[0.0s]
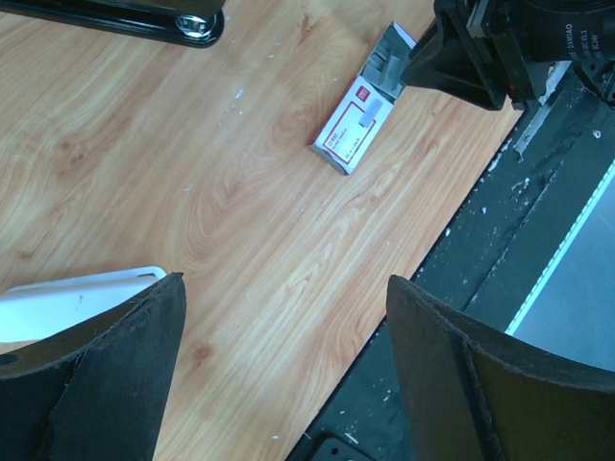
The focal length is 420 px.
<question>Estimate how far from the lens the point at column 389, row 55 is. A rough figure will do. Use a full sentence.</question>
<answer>From the lens, the point at column 389, row 55 is about 0.33 meters away.</answer>
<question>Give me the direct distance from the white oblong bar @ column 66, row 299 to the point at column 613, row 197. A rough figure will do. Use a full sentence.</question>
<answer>The straight-line distance between the white oblong bar @ column 66, row 299 and the point at column 613, row 197 is 0.51 meters.</answer>
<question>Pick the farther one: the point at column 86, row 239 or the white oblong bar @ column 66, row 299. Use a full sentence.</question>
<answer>Between the point at column 86, row 239 and the white oblong bar @ column 66, row 299, the more distant from the lens is the point at column 86, row 239.</answer>
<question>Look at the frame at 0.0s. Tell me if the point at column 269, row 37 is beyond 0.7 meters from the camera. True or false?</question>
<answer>false</answer>
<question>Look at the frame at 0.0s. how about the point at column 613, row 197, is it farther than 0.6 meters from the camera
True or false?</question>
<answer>false</answer>
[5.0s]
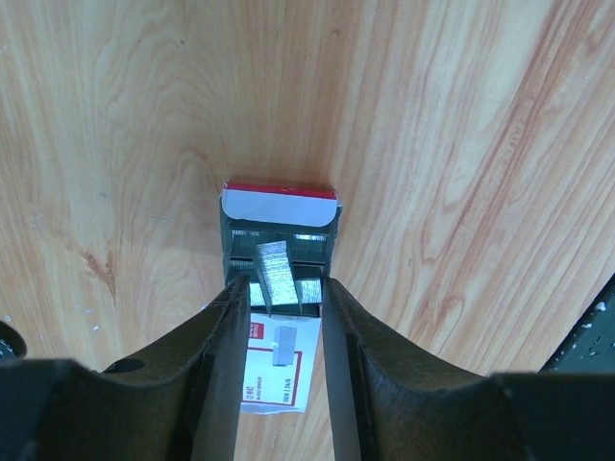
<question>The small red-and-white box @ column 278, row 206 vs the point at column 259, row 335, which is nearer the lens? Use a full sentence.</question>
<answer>Of the small red-and-white box @ column 278, row 206 and the point at column 259, row 335, nearest the camera position is the small red-and-white box @ column 278, row 206.</answer>
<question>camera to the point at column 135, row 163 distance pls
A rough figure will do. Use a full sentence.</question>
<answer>The point at column 135, row 163 lies at roughly 0.14 meters from the camera.</answer>
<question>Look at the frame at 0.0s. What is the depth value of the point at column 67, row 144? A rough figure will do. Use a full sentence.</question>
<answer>The point at column 67, row 144 lies at roughly 0.27 meters from the camera.</answer>
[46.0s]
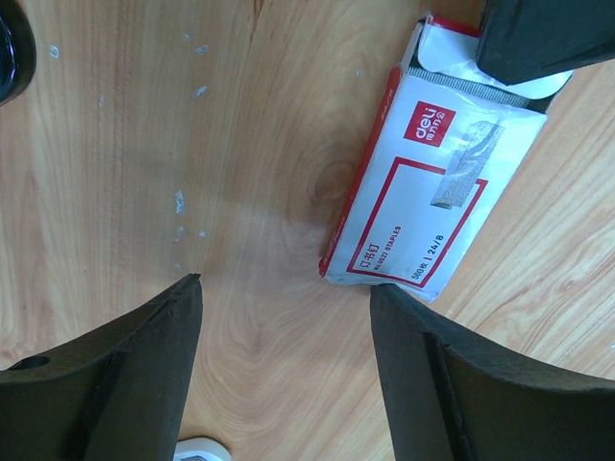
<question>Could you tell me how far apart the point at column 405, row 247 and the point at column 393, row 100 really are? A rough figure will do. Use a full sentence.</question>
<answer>The vector from the point at column 405, row 247 to the point at column 393, row 100 has a length of 0.04 meters.</answer>
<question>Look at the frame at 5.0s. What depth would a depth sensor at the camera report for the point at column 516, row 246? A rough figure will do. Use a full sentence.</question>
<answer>The camera sees the point at column 516, row 246 at a depth of 0.16 meters.</answer>
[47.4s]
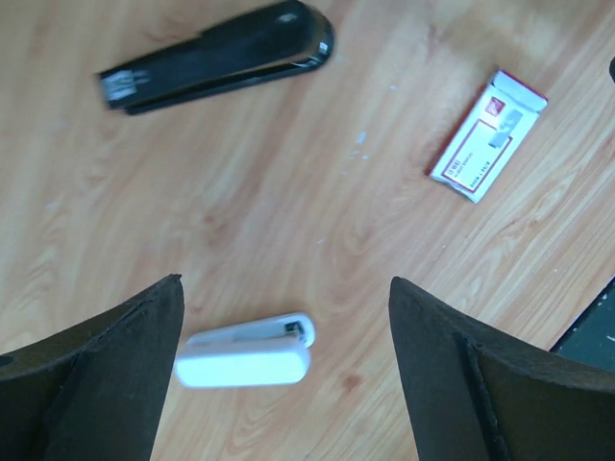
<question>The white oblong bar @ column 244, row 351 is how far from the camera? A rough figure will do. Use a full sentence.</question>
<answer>The depth of the white oblong bar @ column 244, row 351 is 0.29 meters.</answer>
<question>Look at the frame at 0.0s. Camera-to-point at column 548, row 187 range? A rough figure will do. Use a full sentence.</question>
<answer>The point at column 548, row 187 appears at a camera distance of 0.41 meters.</answer>
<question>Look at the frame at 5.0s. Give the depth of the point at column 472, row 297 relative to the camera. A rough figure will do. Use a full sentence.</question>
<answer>The camera is separated from the point at column 472, row 297 by 0.17 meters.</answer>
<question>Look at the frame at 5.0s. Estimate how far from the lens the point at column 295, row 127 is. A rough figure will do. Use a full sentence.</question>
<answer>The range from the camera to the point at column 295, row 127 is 0.13 meters.</answer>
